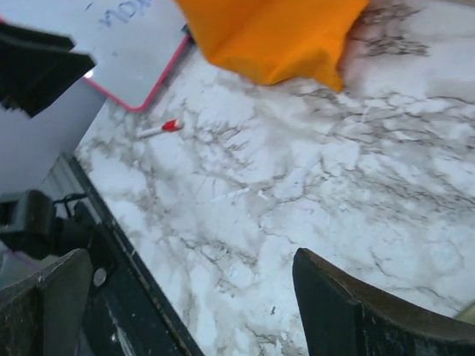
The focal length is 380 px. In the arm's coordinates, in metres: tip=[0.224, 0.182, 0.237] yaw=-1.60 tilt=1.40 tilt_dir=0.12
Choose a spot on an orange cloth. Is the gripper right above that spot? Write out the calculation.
Orange cloth: pixel (272, 38)
Going straight down, the gripper lands at: (376, 327)
Error right in the image ≈ -0.034 m
Error up in the image ≈ 0.312 m
Image right, in the arm's axes = (cos(yaw), sin(yaw)) = (cos(-1.60), sin(-1.60)) = (-0.029, -1.000)
Image up, in the arm's axes = (-sin(yaw), cos(yaw)) = (1.000, -0.029)
Move = error right · image right + error up · image up = -0.034 · (-0.029, -1.000) + 0.312 · (1.000, -0.029) = (0.313, 0.025) m
New position = tip + move = (0.224, 0.182) + (0.313, 0.025) = (0.537, 0.207) m
Length of the move = √(0.313² + 0.025²) = 0.314 m
Lined up (within 0.02 m)? 0.314 ≥ 0.02, so no
